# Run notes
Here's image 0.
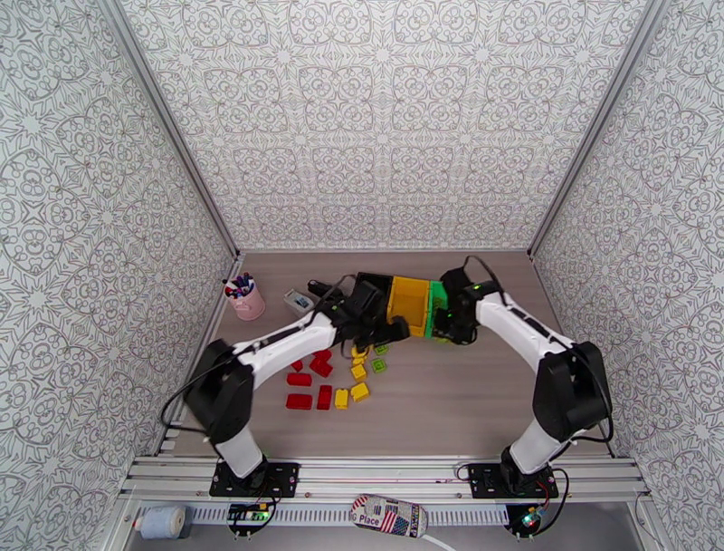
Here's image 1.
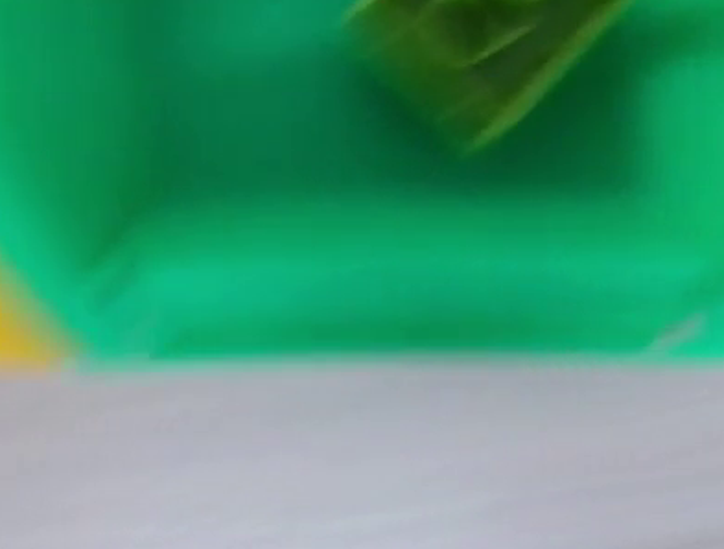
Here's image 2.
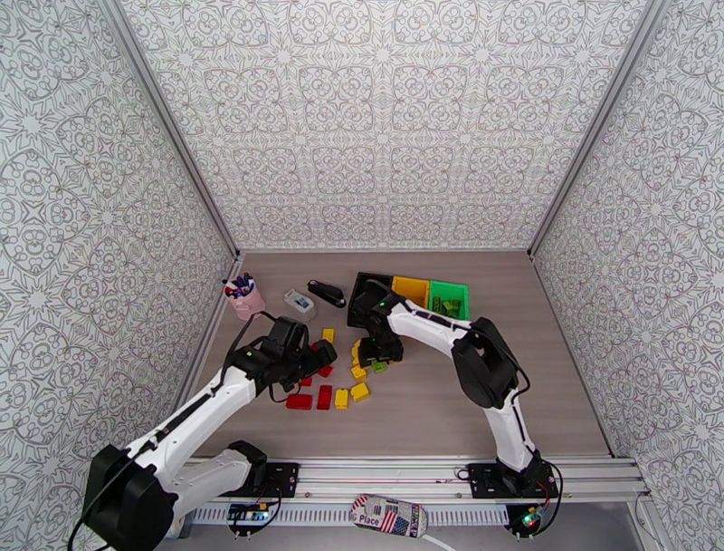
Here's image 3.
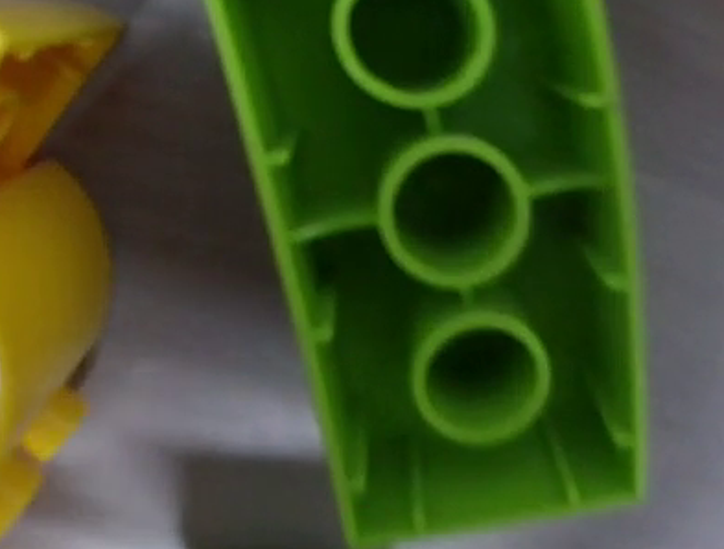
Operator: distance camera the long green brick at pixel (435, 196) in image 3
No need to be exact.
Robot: ~8 centimeters
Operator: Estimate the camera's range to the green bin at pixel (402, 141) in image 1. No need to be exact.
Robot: ~15 centimeters
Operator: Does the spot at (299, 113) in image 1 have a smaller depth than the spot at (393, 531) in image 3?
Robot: nope
